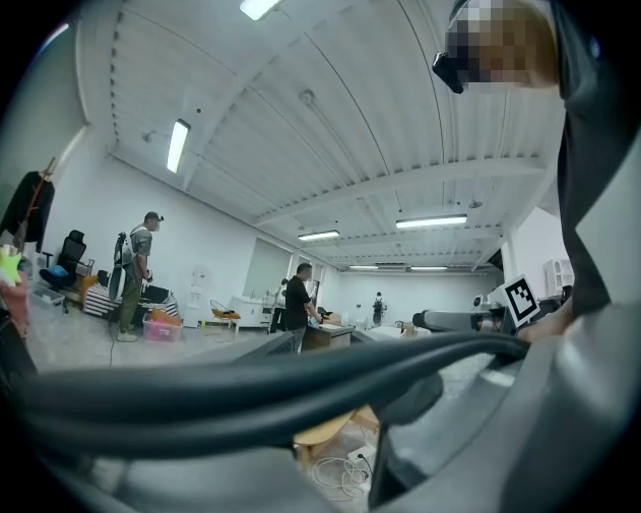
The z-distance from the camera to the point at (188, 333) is 210cm.
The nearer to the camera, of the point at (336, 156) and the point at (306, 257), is the point at (336, 156).
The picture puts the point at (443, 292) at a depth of 440cm.
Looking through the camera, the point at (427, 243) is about 353cm away.
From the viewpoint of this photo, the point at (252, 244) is 394cm away.
